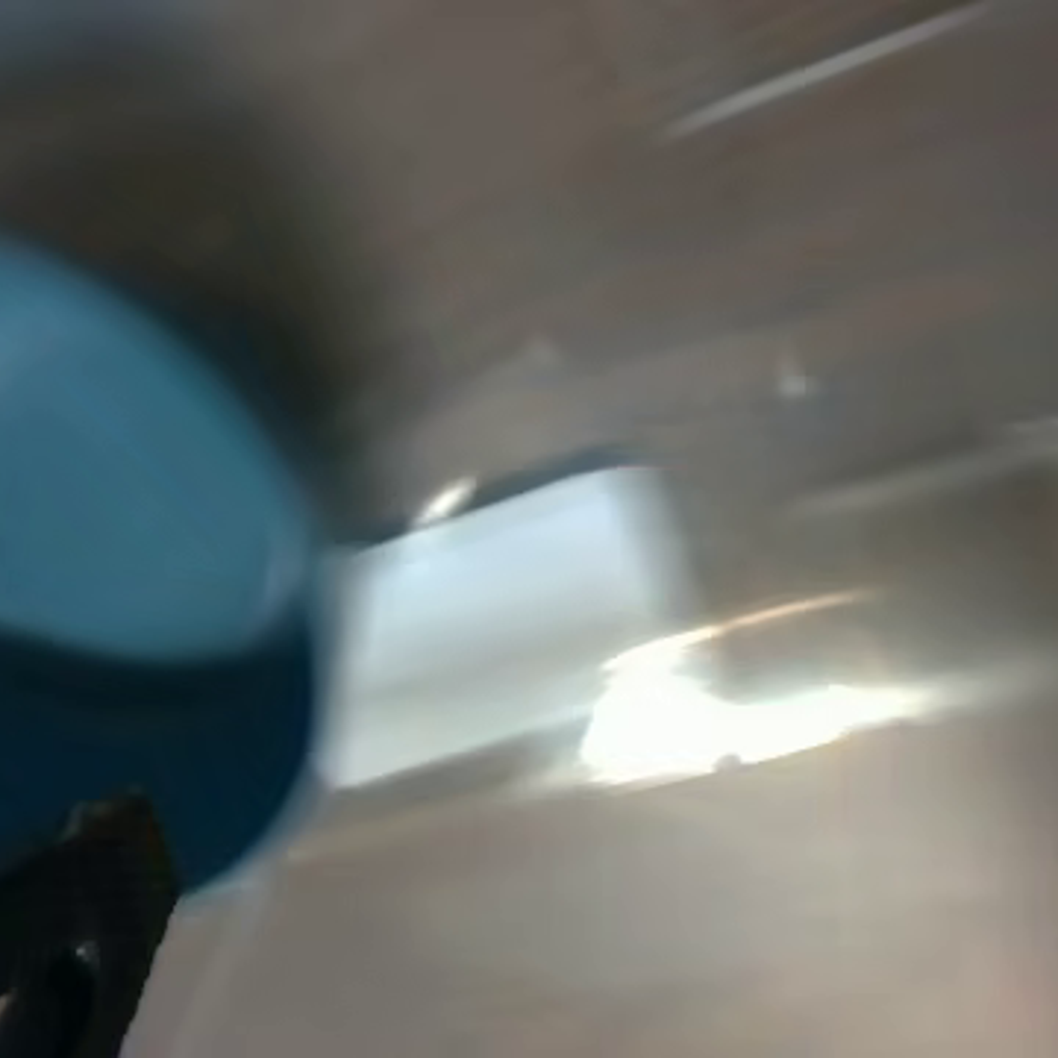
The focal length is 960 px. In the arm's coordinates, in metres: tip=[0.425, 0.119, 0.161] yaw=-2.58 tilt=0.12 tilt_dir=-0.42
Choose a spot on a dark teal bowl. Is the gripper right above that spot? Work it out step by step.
Dark teal bowl: pixel (1, 548)
Where the gripper would land: (654, 448)
Gap right in the picture ~ -0.183 m
Gap up in the picture ~ -0.029 m
Picture right, in the arm's axes = (cos(yaw), sin(yaw)) = (cos(-2.58), sin(-2.58)) = (-0.846, -0.533)
Picture up, in the arm's axes = (-sin(yaw), cos(yaw)) = (0.533, -0.846)
Move = gap right * picture right + gap up * picture up = -0.183 * (-0.846, -0.533) + (-0.029) * (0.533, -0.846) = (0.139, 0.122) m
Target = tip + move = (0.425, 0.119) + (0.139, 0.122) = (0.564, 0.241) m
Distance to move = sqrt(0.139**2 + 0.122**2) = 0.185 m
Lined up (within 0.02 m)? 0.185 >= 0.02, so no
